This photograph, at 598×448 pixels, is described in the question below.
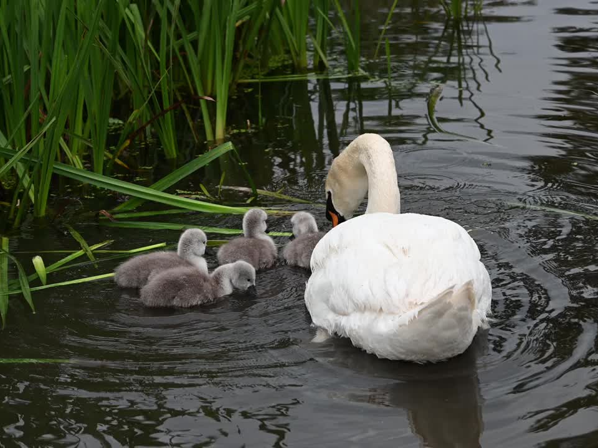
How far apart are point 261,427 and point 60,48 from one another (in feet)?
9.98

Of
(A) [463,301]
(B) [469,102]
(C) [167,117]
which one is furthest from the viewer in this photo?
(B) [469,102]

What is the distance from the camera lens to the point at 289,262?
5937 millimetres

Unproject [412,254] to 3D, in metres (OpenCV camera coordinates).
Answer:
(0.56, 0.15, 4.39)

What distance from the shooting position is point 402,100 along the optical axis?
925cm

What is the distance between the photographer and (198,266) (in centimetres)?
561

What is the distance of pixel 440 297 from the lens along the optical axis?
3861 mm

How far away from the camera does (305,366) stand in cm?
442

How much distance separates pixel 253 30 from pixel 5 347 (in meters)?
4.52

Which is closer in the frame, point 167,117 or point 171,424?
point 171,424

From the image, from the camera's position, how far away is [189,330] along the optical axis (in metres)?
4.92

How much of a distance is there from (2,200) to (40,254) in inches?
45.3

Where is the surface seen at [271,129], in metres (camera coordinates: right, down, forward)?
(-0.27, -0.93, 8.68)

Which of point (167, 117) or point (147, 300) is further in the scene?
point (167, 117)

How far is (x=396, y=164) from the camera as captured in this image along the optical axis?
750 centimetres

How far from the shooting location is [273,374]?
4327 millimetres

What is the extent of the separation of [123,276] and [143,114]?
2.55 m

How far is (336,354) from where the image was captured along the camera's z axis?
4585mm

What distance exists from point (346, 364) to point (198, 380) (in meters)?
0.75

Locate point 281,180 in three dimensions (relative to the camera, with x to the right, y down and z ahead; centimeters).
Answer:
(-15, -36, 737)

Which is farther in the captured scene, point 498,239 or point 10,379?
point 498,239

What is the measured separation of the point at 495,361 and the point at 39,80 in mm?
3459

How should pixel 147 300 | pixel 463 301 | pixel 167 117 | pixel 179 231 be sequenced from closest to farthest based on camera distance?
pixel 463 301
pixel 147 300
pixel 179 231
pixel 167 117
